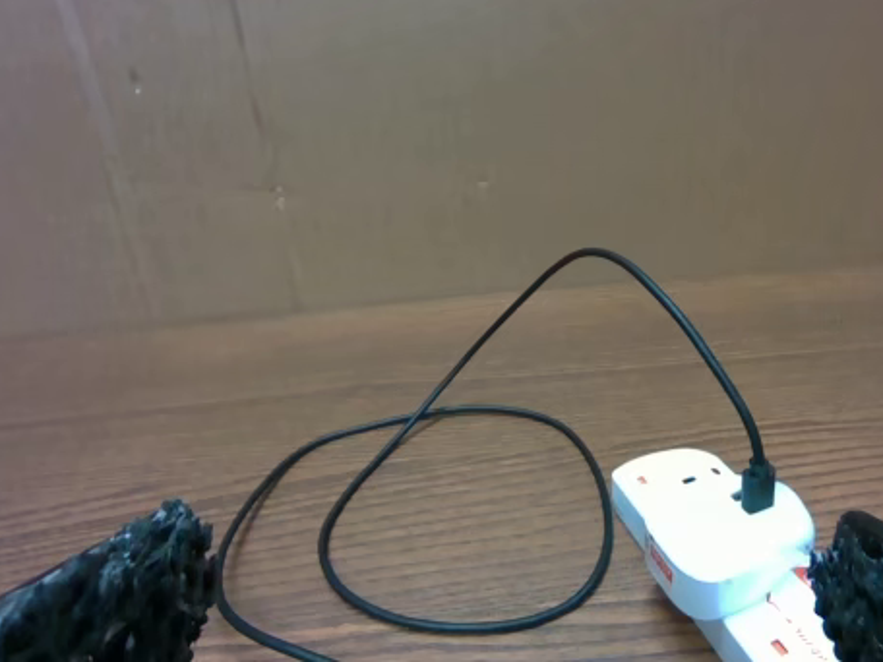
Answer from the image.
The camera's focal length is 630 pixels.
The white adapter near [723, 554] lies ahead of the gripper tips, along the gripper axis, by 12.2 cm.
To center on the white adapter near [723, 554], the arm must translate right.
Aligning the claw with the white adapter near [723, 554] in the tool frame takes 8.0 cm right and 12.7 cm down.
